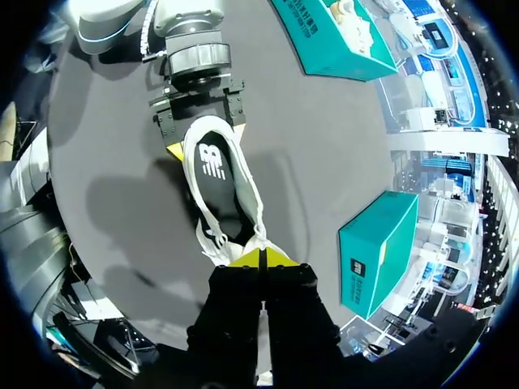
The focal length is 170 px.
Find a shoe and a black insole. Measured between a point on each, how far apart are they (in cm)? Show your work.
Shoe: pixel (231, 231), depth: about 27.4 cm
Black insole: pixel (213, 166), depth: about 24.7 cm
Offset across the image: about 10.6 cm
Depth offset = 27.4 - 24.7 = 2.7 cm
Distance = sqrt(offset across the image^2 + depth offset^2) = sqrt(10.6^2 + 2.7^2) = 10.9 cm
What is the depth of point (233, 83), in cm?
20.2
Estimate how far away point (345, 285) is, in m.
0.457
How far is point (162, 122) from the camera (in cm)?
19.0
